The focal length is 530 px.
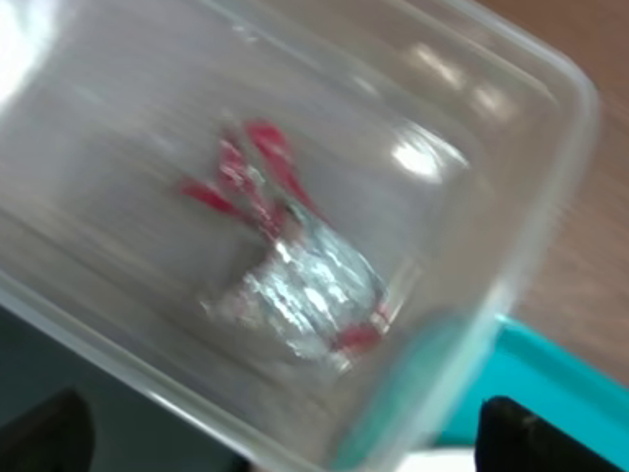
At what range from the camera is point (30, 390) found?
0.911ft

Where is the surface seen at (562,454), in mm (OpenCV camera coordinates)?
(33, 29, 72)

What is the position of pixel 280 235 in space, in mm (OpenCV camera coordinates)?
(-19, -1, 293)

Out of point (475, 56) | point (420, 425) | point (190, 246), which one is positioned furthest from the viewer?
point (190, 246)

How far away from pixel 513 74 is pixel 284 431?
0.670 feet

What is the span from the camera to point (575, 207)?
308 millimetres

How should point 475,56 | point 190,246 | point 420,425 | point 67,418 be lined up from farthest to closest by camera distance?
point 190,246 → point 475,56 → point 420,425 → point 67,418

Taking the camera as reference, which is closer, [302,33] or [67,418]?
[67,418]

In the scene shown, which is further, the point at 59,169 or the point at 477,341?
the point at 59,169

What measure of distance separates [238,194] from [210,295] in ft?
0.191

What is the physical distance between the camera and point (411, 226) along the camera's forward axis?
30.0 centimetres

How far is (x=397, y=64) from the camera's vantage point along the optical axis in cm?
29.7

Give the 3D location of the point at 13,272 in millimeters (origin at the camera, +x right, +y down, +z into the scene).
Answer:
(-167, 20, 285)

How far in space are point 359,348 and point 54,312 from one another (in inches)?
6.61

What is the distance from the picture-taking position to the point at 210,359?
0.934 ft

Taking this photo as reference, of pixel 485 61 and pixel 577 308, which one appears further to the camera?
pixel 577 308

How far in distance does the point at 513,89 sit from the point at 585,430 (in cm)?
19.0

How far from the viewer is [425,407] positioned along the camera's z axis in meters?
0.190

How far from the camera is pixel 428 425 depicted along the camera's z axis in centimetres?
18.8

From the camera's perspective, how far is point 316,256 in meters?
0.294

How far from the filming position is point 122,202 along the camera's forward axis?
29.3cm

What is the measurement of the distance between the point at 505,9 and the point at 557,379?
214mm

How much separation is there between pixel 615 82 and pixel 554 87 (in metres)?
0.148
